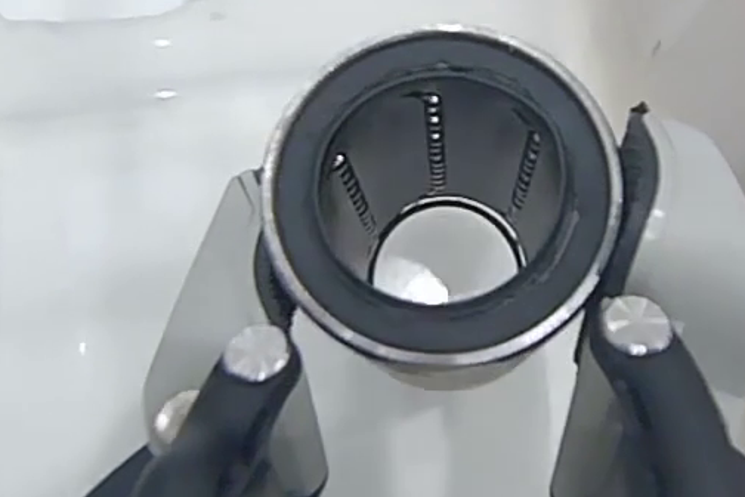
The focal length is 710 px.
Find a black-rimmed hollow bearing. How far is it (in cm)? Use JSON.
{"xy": [444, 56], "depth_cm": 11.1}
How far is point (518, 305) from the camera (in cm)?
9.7
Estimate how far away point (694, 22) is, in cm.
13.9
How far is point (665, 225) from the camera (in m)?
0.097
